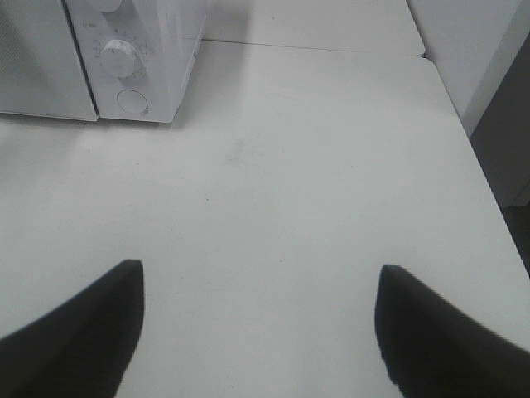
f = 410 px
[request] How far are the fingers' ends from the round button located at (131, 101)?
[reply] 0.432 m.
